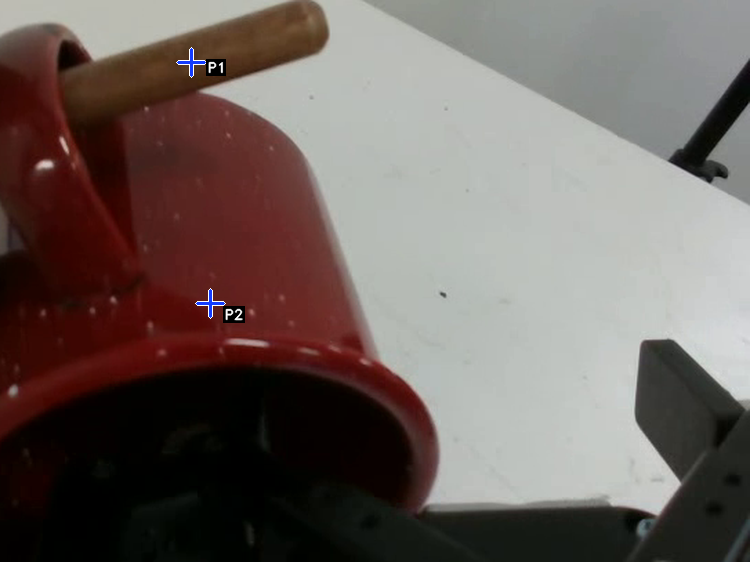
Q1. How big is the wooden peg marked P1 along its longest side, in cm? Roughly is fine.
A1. 4 cm.

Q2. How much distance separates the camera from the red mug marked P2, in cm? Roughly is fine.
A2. 14 cm.

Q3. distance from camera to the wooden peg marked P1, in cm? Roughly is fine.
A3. 14 cm.

